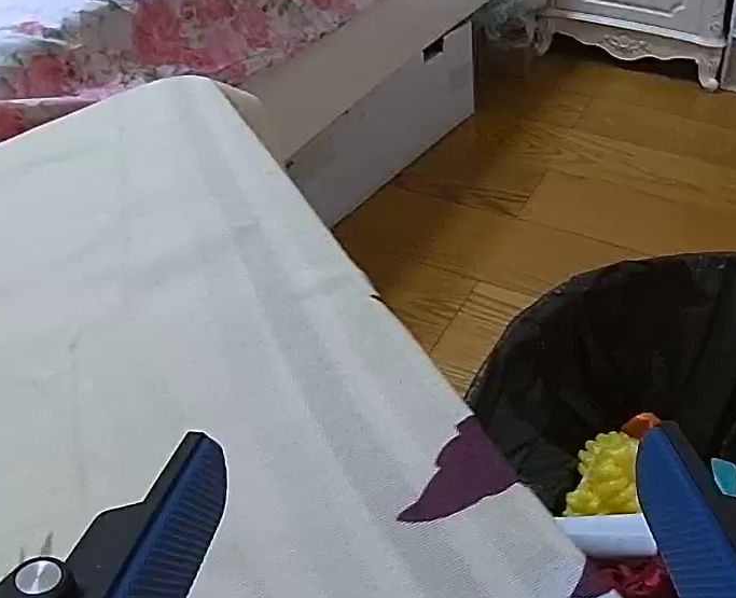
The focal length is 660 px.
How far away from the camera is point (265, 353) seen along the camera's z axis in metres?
0.200

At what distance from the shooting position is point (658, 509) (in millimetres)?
102

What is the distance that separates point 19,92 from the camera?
0.571 metres

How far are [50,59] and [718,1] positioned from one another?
1.512 meters

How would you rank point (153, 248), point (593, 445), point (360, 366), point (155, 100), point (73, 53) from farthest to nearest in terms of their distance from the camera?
point (73, 53) → point (155, 100) → point (593, 445) → point (153, 248) → point (360, 366)

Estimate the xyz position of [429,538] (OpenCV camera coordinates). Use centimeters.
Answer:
(1.4, 5.7, 15.1)

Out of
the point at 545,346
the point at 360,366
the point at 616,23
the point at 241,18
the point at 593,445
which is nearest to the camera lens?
the point at 360,366

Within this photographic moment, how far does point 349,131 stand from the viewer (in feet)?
3.869

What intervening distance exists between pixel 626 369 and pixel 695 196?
3.523 ft

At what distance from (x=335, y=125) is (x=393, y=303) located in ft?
1.077

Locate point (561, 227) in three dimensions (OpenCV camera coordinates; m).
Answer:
(0.361, -0.132, 1.193)

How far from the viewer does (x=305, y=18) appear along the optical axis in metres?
0.915

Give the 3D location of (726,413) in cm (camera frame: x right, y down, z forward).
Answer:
(18.4, 6.1, 30.4)

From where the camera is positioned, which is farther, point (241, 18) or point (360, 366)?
point (241, 18)

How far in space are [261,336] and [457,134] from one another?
1334mm

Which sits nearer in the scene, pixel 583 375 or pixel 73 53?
pixel 583 375

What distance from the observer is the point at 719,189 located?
4.038ft

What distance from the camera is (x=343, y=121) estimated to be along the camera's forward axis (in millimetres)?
1147

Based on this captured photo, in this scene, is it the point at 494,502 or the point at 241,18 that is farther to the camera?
the point at 241,18

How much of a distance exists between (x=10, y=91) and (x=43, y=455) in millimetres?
519

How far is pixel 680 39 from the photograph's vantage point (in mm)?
1479

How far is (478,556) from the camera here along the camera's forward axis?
0.477 feet

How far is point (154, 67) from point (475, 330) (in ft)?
2.052
